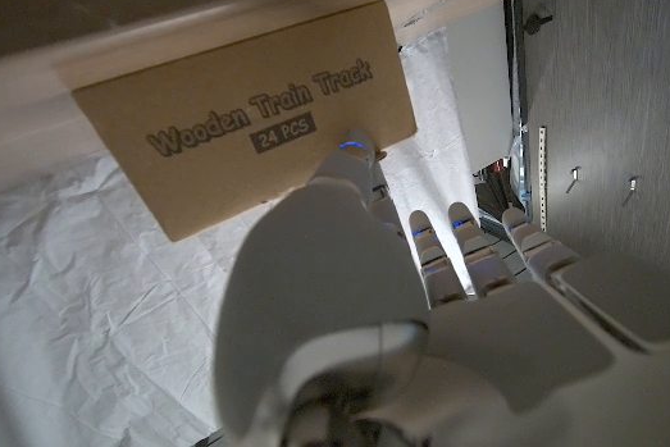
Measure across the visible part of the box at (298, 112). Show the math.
True size ≈ 13.9 cm
Edge pixels: (122, 166), (404, 81)
Size in the image = √((404 − 122)² + (166 − 81)²) = 295 px
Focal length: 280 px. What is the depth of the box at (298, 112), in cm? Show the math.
Distance = focal length × true size / size in the image = 280 × 13.9 / 295 = 13.2 cm
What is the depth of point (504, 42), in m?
1.593
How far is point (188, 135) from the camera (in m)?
0.126
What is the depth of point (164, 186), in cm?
12.8
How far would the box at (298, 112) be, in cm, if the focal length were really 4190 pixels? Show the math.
Distance = focal length × true size / size in the image = 4190 × 13.9 / 295 = 197.4 cm
